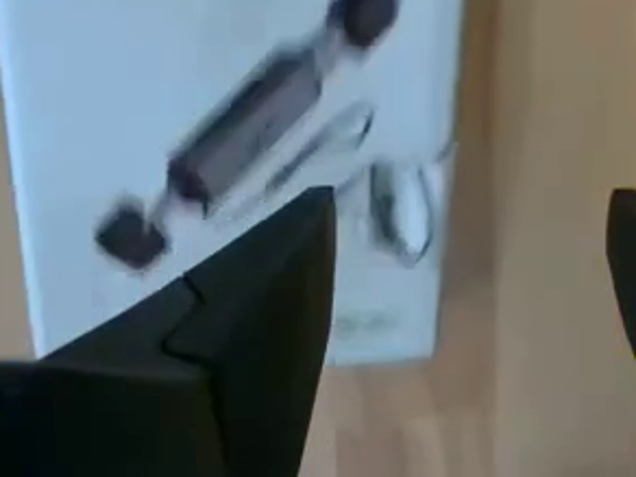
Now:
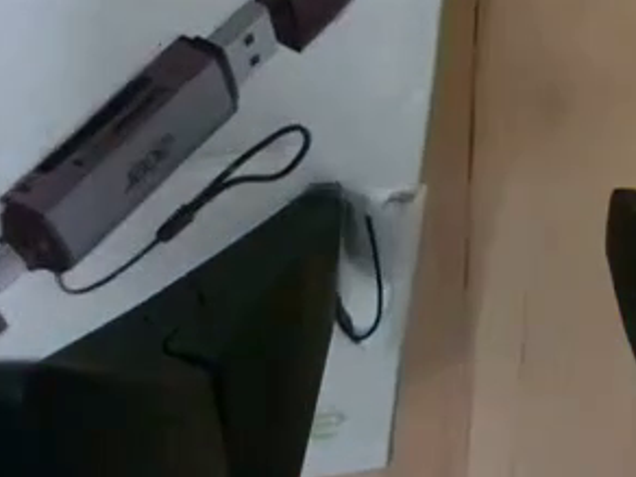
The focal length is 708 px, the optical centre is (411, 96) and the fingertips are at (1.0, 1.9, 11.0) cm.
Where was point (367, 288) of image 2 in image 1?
[420, 220]
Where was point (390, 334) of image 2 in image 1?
[434, 258]
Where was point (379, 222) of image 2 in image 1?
[428, 173]
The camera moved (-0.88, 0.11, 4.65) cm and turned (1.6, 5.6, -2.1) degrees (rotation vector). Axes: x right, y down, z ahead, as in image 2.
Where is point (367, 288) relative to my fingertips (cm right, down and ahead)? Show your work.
In image 1: (420, 220)
Lens distortion: small
Without the rotation = (420, 220) rotated by (-1.6, -5.6, 2.1) degrees = (346, 240)
Disparity in y = 240 - 288 = -48 px
Pixels from centre = 240 - 96 = 144 px
Depth = (focal length * move down - pixels from centre * move ahead) / disparity = (708 * 0.11 - 144 * 4.65) / (-48) = (77.88 - 669.6) / (-48) = -591.72 / (-48) = 12.3 cm
Right of the camera = (x - centre x) * depth / focal length = (367 - 411) * 12.3 / 708 = -0.8 cm
Down from the camera = (y - centre y) * depth / focal length = (288 - 96) * 12.3 / 708 = 3.3 cm
From the fingertips = (right, down, depth) - fingertips = (-0.8, 3.3, 12.3) - (1.0, 1.9, 11.0) = (-1.8, 1.4, 1.3) cm
If I closed now, would that point be between the fingertips? no
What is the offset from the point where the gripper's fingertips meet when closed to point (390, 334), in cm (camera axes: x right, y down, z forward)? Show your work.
In image 1: (434, 258)
Lens distortion: small
Without the rotation = (434, 258) rotated by (-1.6, -5.6, 2.1) degrees = (358, 279)
Disparity in y = 279 - 334 = -55 px
Pixels from centre = 279 - 96 = 183 px
Depth = (focal length * move down - pixels from centre * move ahead) / disparity = (708 * 0.11 - 183 * 4.65) / (-55) = (77.88 - 850.95) / (-55) = -773.07 / (-55) = 14.1 cm
Right of the camera = (x - centre x) * depth / focal length = (390 - 411) * 14.1 / 708 = -0.4 cm
Down from the camera = (y - centre y) * depth / focal length = (334 - 96) * 14.1 / 708 = 4.7 cm
From the fingertips = (right, down, depth) - fingertips = (-0.4, 4.7, 14.1) - (1.0, 1.9, 11.0) = (-1.4, 2.8, 3.1) cm
If I closed now, would that point be between the fingertips? no
